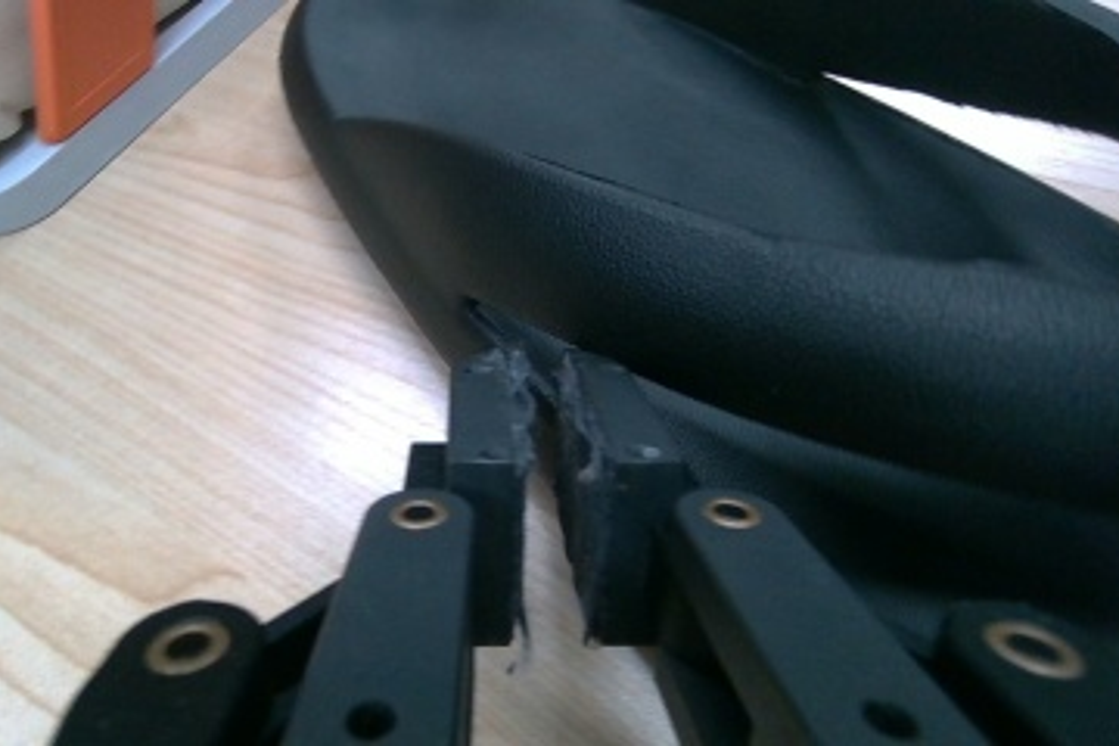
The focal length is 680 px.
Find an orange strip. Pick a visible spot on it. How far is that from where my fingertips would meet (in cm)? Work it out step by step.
Where the fingertips would meet: at (533, 411), depth: about 11.2 cm
Orange strip: at (94, 35), depth: about 17.6 cm
Ahead = object depth - fingertip depth = 17.6 - 11.2 = 6.4 cm
Right of the fingertips: about -11.0 cm
Down from the fingertips: about -9.5 cm
Straight-line distance = sqrt(ahead^2 + right^2 + down^2) = sqrt(6.4^2 + (-11.0)^2 + (-9.5)^2) = 15.9 cm
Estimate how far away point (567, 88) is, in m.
0.171
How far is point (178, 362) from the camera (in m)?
0.158
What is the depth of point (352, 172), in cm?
15.2
